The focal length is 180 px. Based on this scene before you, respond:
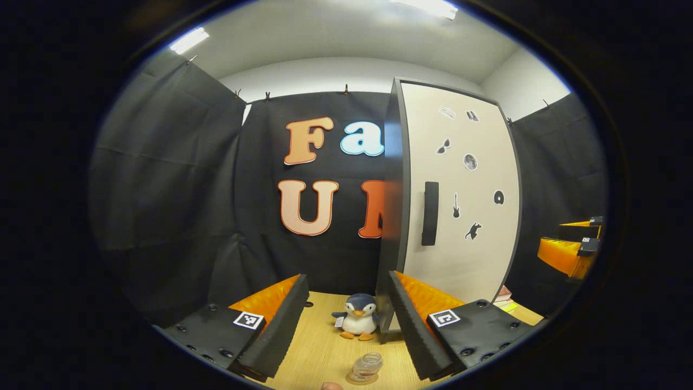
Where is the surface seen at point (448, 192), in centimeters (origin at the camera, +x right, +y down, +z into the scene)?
(22.2, -1.2, 32.4)

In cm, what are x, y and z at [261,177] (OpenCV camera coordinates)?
(-46.1, -12.2, 86.9)

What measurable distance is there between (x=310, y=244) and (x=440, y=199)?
658mm

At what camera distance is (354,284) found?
0.769 m

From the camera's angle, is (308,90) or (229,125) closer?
(229,125)

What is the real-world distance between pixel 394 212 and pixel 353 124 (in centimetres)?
67.1

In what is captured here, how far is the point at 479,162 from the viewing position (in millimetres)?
316

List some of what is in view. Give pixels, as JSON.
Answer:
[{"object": "desk", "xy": [319, 346]}, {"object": "single round coaster", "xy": [358, 379]}]

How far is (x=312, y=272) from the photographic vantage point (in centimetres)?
80.4

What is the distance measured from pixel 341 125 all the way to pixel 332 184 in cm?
39.1

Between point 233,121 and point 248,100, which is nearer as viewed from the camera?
point 233,121

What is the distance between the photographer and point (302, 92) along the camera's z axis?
3.162 ft

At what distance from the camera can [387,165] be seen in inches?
23.16

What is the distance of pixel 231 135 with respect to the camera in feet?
2.715

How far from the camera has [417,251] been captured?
0.323m

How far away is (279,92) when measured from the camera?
0.979 metres

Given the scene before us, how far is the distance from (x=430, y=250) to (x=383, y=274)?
0.227 metres

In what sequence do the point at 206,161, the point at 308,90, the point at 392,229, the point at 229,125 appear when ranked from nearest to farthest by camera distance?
the point at 392,229 → the point at 206,161 → the point at 229,125 → the point at 308,90
